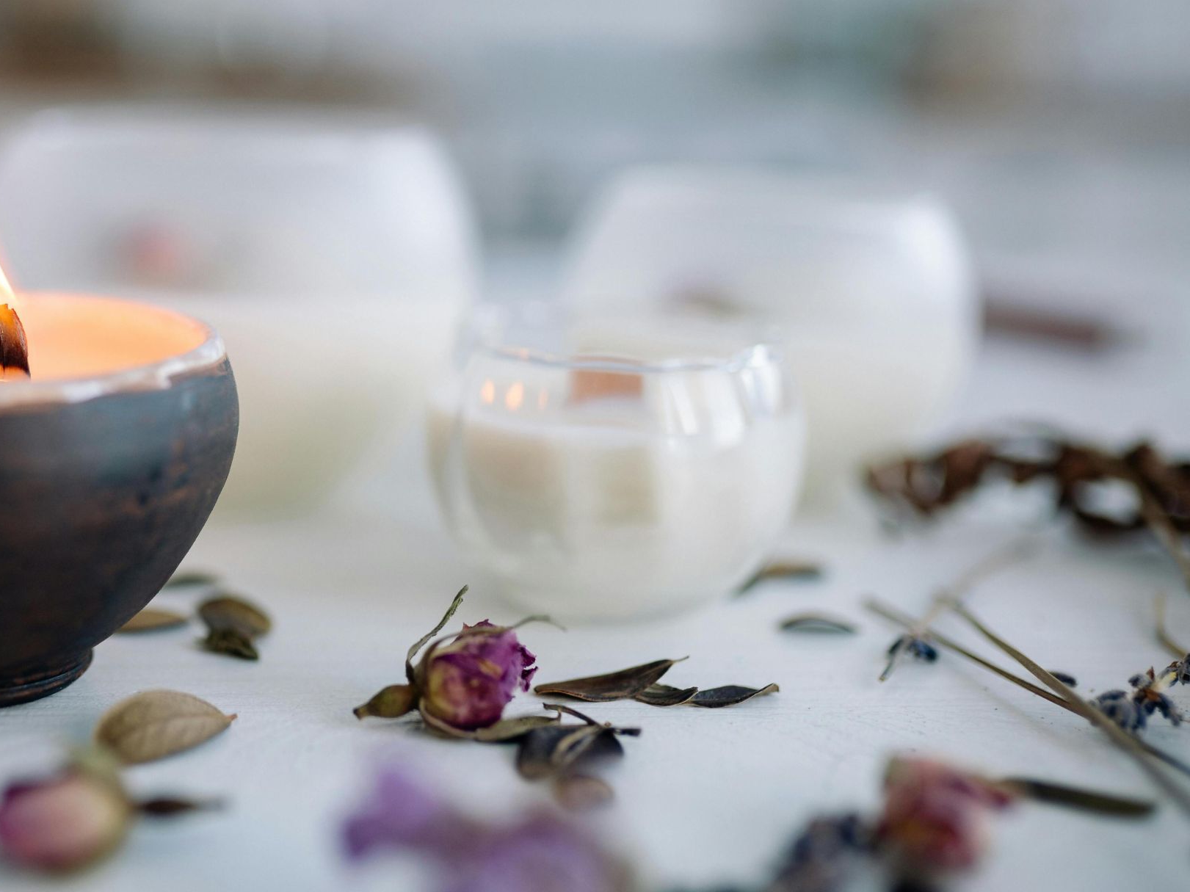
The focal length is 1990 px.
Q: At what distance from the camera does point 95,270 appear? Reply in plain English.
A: The depth is 17.9 inches.
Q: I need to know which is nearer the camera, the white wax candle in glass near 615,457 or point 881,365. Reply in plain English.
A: Closer: the white wax candle in glass near 615,457
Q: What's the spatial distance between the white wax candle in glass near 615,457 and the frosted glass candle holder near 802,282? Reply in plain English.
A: About 4.6 inches, straight-line.
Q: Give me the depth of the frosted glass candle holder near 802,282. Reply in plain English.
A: Looks like 18.9 inches.
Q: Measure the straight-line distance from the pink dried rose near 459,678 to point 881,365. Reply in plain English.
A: About 7.0 inches.
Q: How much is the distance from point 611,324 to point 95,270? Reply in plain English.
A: That's roughly 4.7 inches.
